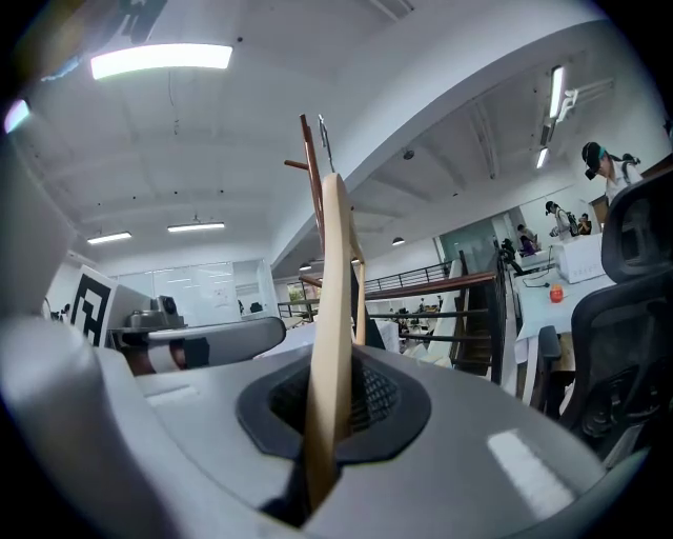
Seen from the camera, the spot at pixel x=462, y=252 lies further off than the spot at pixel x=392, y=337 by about 3.65 m.
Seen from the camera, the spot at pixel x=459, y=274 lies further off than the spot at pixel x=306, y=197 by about 2.09 m.
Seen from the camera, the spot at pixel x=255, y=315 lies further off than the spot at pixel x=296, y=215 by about 1.40 m.
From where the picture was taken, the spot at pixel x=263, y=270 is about 4.21 m away.
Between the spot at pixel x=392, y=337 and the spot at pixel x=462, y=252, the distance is 5.44 m.
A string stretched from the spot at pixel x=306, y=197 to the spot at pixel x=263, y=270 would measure 2.81 m.
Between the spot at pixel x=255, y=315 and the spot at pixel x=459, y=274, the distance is 6.31 m.
